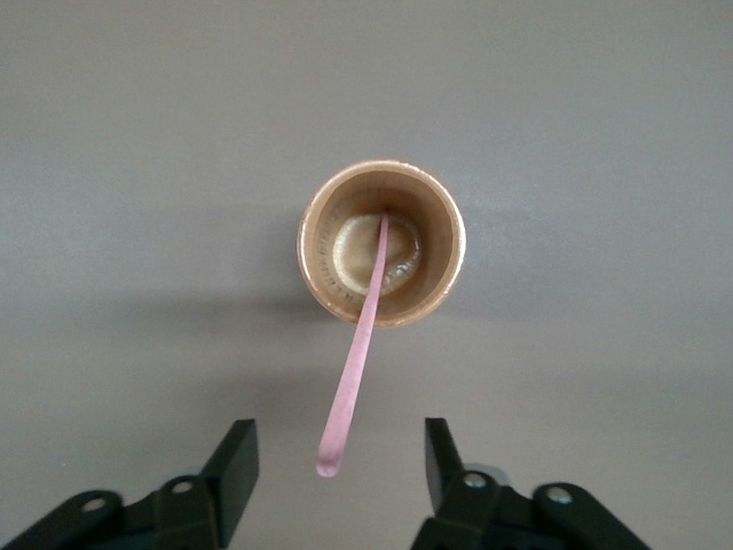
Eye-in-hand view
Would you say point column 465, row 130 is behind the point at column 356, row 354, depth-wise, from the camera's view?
yep
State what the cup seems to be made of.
It looks like glazed ceramic.
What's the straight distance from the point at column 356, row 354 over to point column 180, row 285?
Straight line: 20.7 cm.
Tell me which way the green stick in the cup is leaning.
The stick is pink; it leans toward the gripper.
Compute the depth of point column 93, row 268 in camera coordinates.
The depth is 34.1 cm.
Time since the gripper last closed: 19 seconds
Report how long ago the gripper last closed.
The gripper last closed 19 seconds ago.
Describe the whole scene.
A round, open-topped cup seen from above stands on a plain grey surface, with a slender utensil leaning out over its rim. Two dark gripper fingers reach in from the bottom edge of the photo.
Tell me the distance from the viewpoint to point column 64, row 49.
It's 33.7 cm away.
